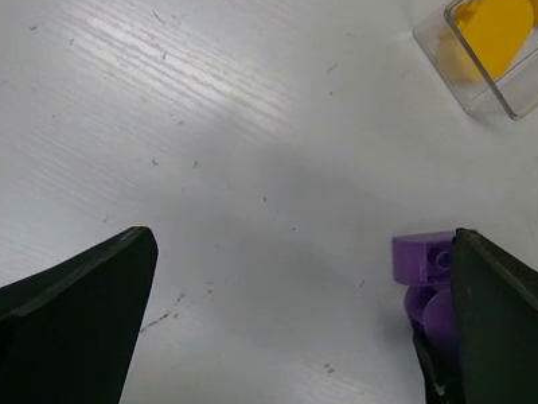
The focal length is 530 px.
How far are you from the purple brick at [420, 255]? Measure from the fingertips. Answer in cm. -> Roughly 22.6 centimeters
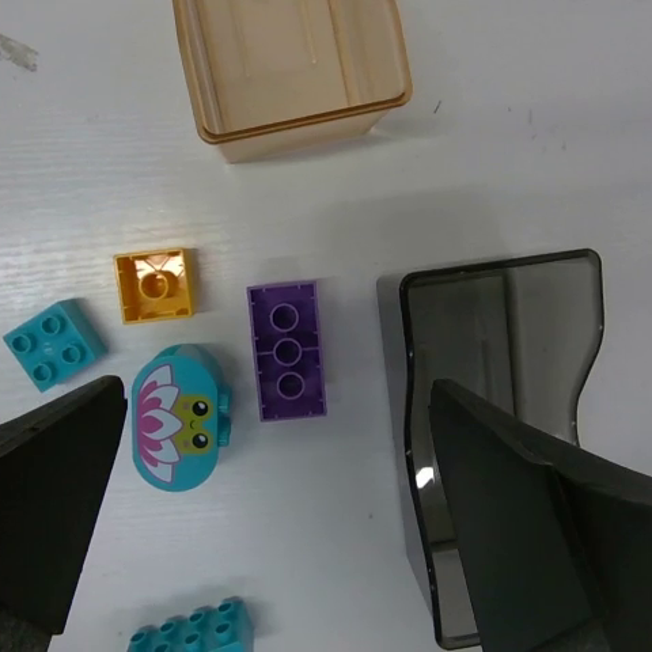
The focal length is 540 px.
How far are you from the purple brick at [285, 325]? Measure from the fingertips. Answer in cm. -> Roughly 9.9 centimeters
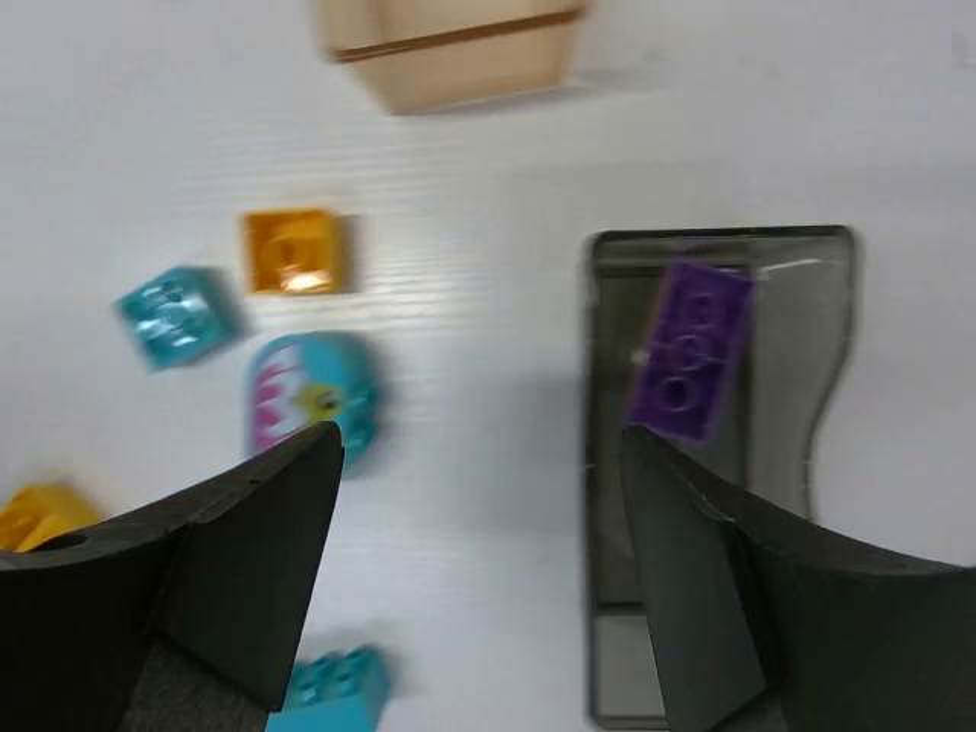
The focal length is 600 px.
How far are you from the purple brick at [696, 342]? Measure from the fingertips. Answer in cm. -> Roughly 10.7 centimeters
